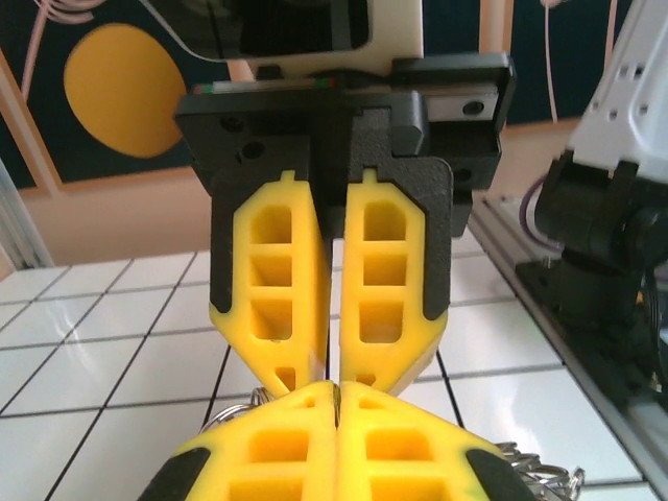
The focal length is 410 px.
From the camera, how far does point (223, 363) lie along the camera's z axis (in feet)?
1.299

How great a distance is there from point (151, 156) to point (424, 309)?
2.107 ft

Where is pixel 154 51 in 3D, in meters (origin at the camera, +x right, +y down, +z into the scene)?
(-0.248, -0.282, 0.573)

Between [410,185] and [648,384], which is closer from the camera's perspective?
[410,185]

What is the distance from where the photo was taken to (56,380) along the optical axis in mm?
403

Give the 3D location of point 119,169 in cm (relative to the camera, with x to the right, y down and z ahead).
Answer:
(-33.7, -13.2, 65.0)

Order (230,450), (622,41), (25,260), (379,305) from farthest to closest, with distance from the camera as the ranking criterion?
(25,260), (622,41), (379,305), (230,450)

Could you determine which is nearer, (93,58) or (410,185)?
(410,185)

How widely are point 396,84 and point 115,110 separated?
2.033 feet

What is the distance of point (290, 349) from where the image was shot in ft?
0.327

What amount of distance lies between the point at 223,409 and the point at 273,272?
27.7cm

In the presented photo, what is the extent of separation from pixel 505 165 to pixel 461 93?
0.581 meters

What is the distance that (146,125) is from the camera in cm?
61.9

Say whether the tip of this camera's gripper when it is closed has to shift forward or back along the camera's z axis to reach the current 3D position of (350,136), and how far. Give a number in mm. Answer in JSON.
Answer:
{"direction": "forward", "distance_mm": 23}

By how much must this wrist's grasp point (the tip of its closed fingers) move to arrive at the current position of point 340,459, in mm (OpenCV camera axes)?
(0, -3, -32)

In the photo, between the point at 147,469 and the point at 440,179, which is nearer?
the point at 440,179

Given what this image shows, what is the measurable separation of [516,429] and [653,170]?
0.670 feet

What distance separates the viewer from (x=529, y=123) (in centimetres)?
61.2

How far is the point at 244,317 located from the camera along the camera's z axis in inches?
4.02

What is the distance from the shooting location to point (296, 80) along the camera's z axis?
0.384ft

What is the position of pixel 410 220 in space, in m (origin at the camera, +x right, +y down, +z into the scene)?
(0.019, -0.008, 0.101)

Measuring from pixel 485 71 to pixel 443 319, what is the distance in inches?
2.75

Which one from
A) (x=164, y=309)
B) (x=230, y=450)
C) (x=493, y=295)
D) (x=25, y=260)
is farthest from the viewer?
(x=25, y=260)

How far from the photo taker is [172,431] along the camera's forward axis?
33.1 centimetres

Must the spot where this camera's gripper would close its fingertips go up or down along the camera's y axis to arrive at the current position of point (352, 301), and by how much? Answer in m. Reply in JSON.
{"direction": "up", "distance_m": 0.023}

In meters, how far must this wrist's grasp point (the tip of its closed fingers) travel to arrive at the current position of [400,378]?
0.016

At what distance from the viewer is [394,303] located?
9.9 cm
